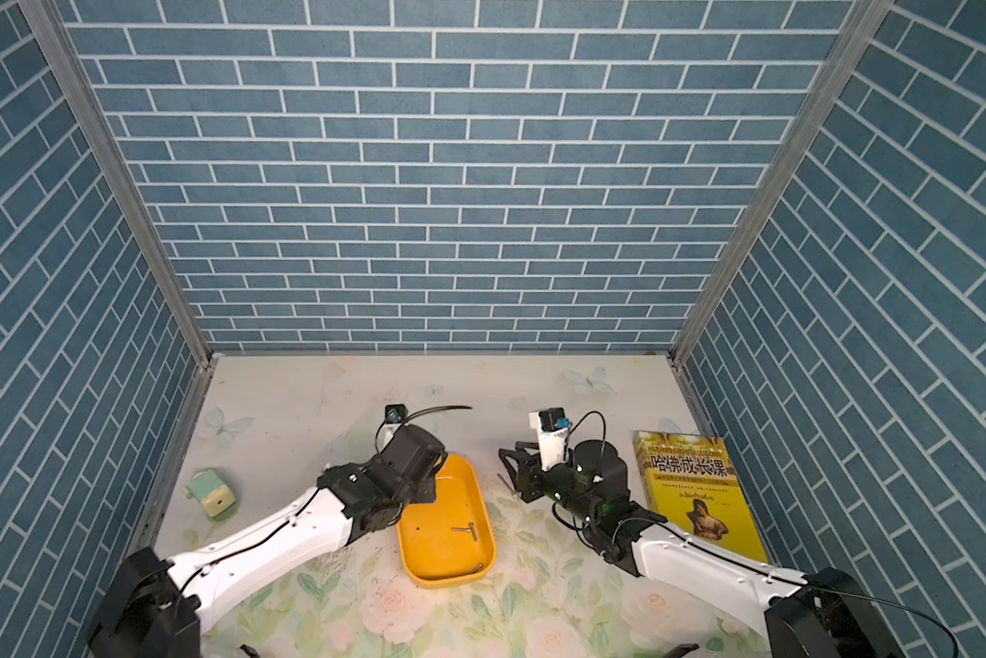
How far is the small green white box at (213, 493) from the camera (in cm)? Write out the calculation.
True size: about 10.3 cm
Edges: (191, 476), (235, 510)
Apparent size = sqrt((235 - 191)^2 + (510 - 476)^2) = 56 px
Focal length: about 500 px
Depth = focal length * true size / apparent size = 500 * 10.3 / 56 = 92.0 cm
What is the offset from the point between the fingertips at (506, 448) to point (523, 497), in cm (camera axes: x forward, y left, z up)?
-8.6, -1.2, -6.7
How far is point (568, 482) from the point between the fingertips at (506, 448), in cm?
14.8
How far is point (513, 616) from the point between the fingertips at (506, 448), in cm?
28.3
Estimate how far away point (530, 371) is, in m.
1.206
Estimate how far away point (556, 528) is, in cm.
94.6
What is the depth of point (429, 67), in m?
0.789
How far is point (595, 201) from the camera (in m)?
0.964
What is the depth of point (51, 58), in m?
0.753
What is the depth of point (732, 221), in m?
1.011
